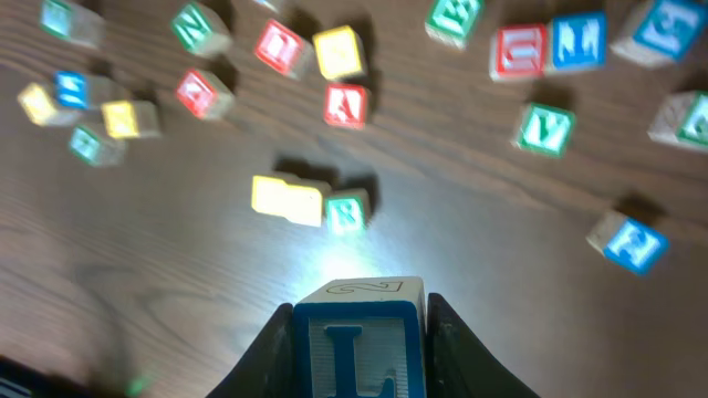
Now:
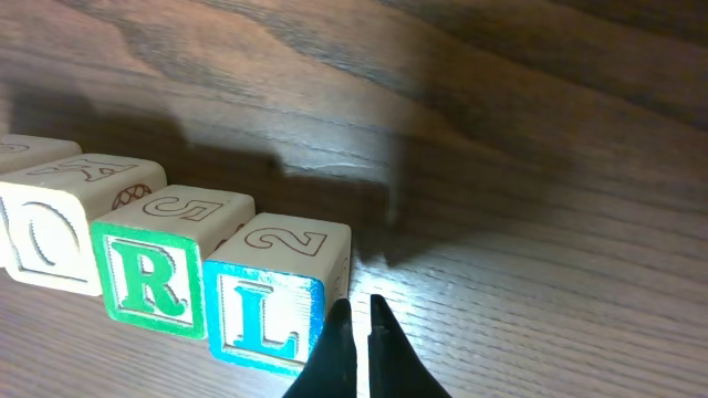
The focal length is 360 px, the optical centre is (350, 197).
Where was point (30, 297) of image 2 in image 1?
[249, 237]
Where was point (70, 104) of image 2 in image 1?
[290, 160]
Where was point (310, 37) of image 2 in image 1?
[378, 144]
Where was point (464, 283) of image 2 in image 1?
[426, 224]
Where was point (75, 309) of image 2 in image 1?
[269, 241]
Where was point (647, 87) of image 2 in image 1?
[474, 163]
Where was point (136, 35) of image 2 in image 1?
[320, 140]
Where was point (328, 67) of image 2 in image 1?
[383, 153]
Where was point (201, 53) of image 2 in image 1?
[342, 146]
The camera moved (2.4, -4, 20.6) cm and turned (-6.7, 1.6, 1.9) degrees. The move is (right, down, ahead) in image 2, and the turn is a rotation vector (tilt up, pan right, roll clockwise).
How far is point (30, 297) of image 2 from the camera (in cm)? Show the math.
Match in image 1: (249, 237)
Lens distortion: small
With the camera's turn undone = (249, 237) rotated by (6.7, -1.6, -1.9) degrees = (239, 198)
Disparity in x = 239 - 30 = 209 px
Pixels from centre = 239 - 350 = -111 px
Depth = (focal length · move right - pixels from centre · move ahead) / disparity = (360 · 2.4 - (-111) · 20.6) / 209 = (864 - (-2286.6)) / 209 = 3150.6 / 209 = 15.1 cm
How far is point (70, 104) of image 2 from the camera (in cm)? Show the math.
Match in image 1: (290, 160)
Lens distortion: small
With the camera's turn undone = (290, 160) rotated by (6.7, -1.6, -1.9) degrees = (276, 119)
Disparity in x = 276 - 70 = 206 px
Pixels from centre = 276 - 350 = -74 px
Depth = (focal length · move right - pixels from centre · move ahead) / disparity = (360 · 2.4 - (-74) · 20.6) / 206 = (864 - (-1524.4)) / 206 = 2388.4 / 206 = 11.6 cm
